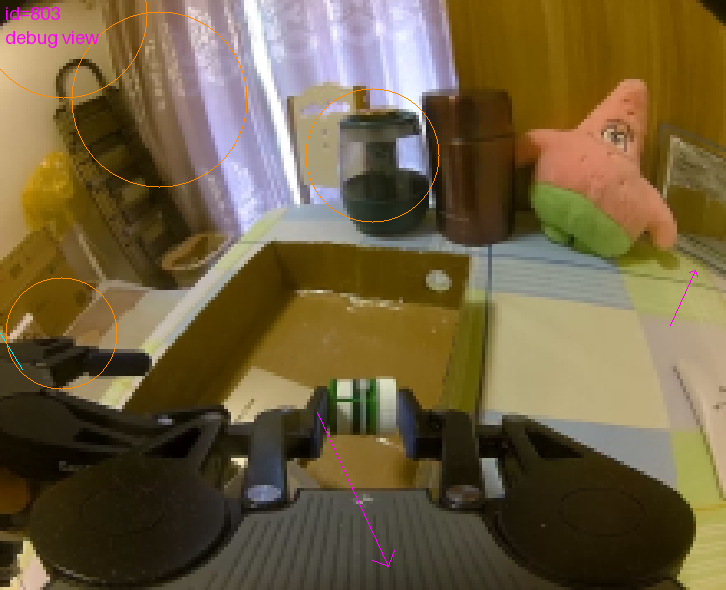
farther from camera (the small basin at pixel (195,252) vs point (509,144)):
the small basin at pixel (195,252)
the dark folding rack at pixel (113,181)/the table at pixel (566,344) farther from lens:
the dark folding rack
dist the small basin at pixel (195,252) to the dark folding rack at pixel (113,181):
69.9 cm
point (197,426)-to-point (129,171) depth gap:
148.0 cm
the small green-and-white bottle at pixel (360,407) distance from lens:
13.1 cm
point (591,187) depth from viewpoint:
28.9 cm
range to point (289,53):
106.1 cm
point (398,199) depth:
41.9 cm
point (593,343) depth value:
26.1 cm
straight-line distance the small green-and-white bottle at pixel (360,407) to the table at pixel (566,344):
23.2 cm
